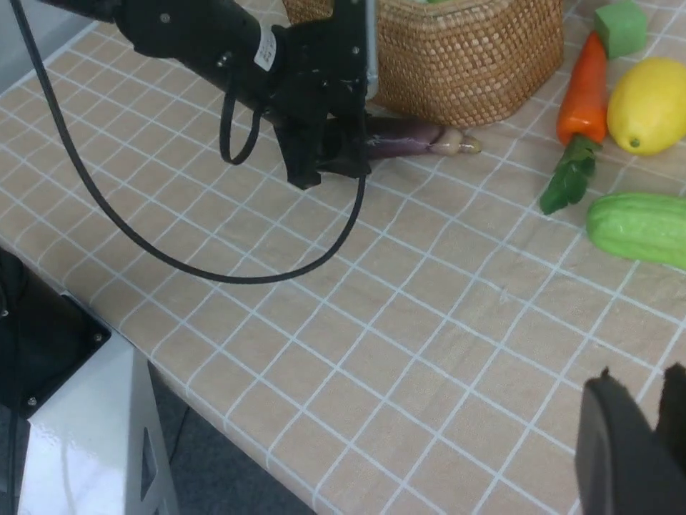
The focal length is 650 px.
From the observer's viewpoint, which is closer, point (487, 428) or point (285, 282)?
point (487, 428)

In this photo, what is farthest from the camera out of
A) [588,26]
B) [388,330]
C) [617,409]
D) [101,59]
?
[101,59]

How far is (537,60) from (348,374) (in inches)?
12.98

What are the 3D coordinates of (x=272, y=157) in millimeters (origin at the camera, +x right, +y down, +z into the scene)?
(-70, -101, 658)

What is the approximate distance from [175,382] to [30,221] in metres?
0.29

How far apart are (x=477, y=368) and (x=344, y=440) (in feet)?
0.35

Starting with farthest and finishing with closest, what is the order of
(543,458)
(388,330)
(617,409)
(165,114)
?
(165,114), (388,330), (543,458), (617,409)

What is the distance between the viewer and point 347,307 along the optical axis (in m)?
0.52

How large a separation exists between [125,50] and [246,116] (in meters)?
0.26

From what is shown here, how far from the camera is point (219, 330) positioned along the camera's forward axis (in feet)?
1.79

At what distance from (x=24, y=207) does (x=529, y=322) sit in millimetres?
546

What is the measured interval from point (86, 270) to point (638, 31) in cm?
56.3

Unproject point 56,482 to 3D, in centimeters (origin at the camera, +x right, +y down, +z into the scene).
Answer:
(-21.6, 17.0, 50.6)

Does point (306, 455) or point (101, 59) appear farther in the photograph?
point (101, 59)

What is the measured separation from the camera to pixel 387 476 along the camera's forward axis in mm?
433

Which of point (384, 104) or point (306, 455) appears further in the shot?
point (384, 104)

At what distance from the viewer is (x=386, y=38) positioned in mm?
561

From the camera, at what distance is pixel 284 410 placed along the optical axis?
485 mm

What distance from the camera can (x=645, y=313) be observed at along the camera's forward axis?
44.9 cm

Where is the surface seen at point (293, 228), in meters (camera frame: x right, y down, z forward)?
(-0.045, -0.026, 0.592)

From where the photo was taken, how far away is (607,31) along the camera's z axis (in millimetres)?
592

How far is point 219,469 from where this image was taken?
4.489 ft

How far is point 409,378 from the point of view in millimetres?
472
